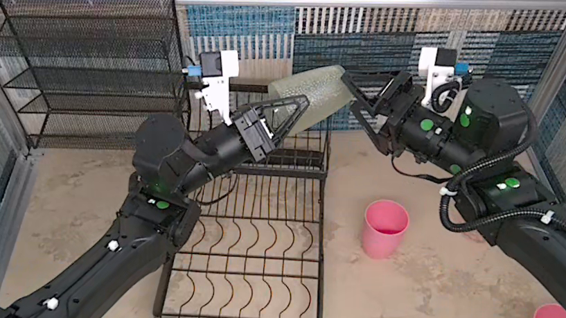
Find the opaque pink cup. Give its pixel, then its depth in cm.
(383, 231), 94.3 cm
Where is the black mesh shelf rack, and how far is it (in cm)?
(83, 69), 112.8 cm
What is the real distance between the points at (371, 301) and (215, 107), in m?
0.51
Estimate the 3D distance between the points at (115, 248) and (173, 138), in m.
0.14
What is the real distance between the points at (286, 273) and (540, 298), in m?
0.47
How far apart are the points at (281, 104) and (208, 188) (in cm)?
47.4
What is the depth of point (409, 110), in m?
0.65
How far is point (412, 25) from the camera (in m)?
1.07
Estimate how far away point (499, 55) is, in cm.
112.8
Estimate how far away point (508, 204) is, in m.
0.56
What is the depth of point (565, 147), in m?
1.13
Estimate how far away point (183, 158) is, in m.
0.58
